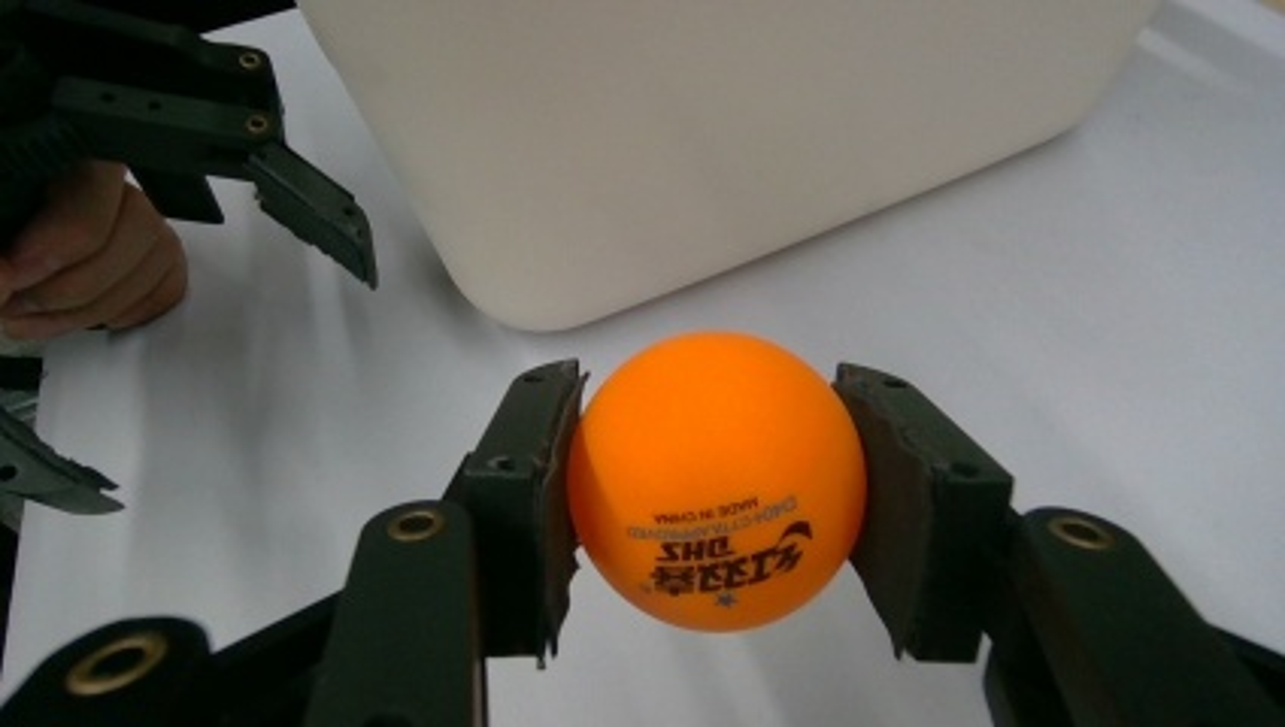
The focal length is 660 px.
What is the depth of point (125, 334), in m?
0.240
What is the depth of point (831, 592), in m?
0.167
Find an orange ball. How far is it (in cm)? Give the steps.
Position in the image: (716, 468)
Opposite edges: (716, 334), (716, 628)
Size in pixels = 628 − 334 = 294 px
Physical size ≈ 3.2 cm
Distance from the camera = focal length × physical size ÷ size in pixels = 660 × 3.2 ÷ 294 = 7.2 cm
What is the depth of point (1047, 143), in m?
0.248
